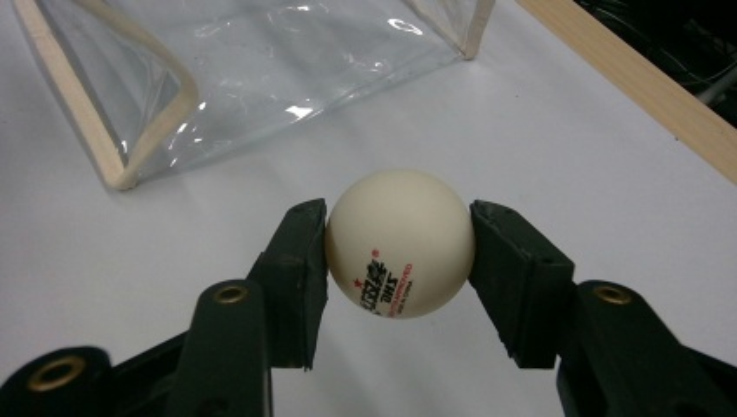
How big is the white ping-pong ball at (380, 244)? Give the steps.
Real span ≈ 3.3 cm
Edges: (325, 244), (473, 244)
Span in the image = 473 - 325 = 148 px
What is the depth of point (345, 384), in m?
0.161
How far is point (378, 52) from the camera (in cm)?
26.6
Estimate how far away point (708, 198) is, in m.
0.243
